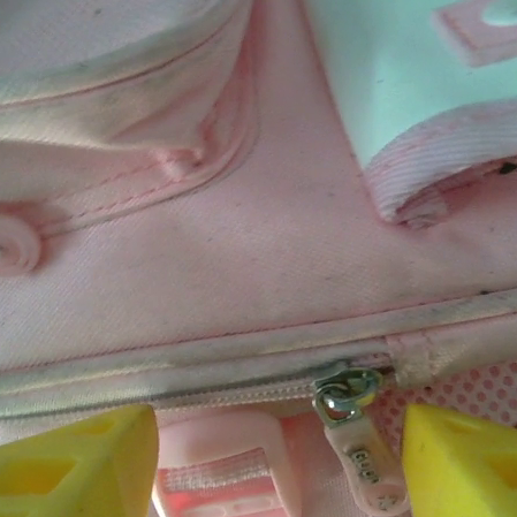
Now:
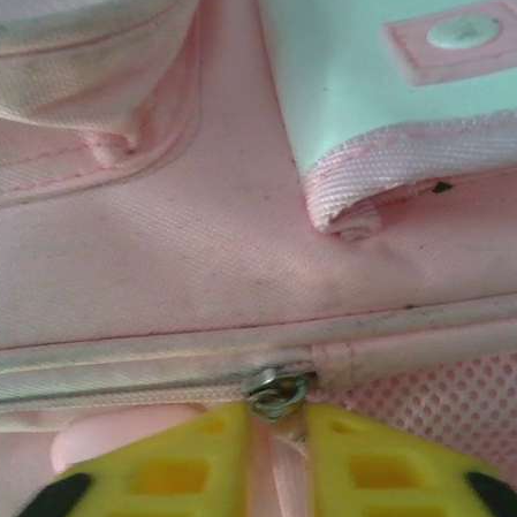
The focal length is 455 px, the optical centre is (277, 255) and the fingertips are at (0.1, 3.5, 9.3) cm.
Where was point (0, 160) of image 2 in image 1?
[85, 183]
